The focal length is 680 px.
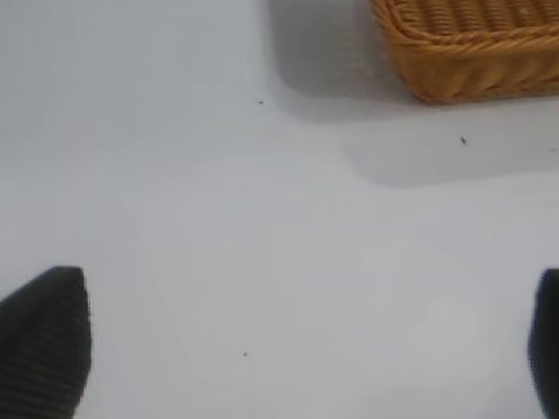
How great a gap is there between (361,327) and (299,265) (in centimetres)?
4.8

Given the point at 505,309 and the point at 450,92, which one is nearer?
the point at 505,309

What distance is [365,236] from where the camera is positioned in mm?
378

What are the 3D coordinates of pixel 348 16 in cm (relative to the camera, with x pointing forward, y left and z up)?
(48.0, -5.0, 14.0)

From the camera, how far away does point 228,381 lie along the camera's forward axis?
0.339m

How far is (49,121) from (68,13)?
0.335 feet

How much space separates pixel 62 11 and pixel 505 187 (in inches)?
13.24

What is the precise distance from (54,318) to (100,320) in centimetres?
25.9

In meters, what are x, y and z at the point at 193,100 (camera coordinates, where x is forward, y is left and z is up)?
(0.441, 0.056, 0.071)

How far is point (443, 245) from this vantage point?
1.223 ft

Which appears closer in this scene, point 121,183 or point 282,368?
point 282,368

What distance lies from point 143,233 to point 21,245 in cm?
6.7

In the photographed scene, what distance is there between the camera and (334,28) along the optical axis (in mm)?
474

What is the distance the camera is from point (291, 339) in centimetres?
34.9

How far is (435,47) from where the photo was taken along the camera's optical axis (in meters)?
0.353

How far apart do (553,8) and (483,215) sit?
181mm

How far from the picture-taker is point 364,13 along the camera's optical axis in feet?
1.578

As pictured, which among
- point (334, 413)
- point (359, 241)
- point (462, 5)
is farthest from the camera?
point (462, 5)

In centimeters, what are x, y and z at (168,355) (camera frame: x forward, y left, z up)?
(34.8, 5.5, -7.2)

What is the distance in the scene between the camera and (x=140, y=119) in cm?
43.4

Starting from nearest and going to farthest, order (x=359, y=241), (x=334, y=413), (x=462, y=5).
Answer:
(x=334, y=413) → (x=359, y=241) → (x=462, y=5)

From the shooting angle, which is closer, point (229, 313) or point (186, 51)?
point (229, 313)

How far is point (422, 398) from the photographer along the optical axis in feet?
1.081
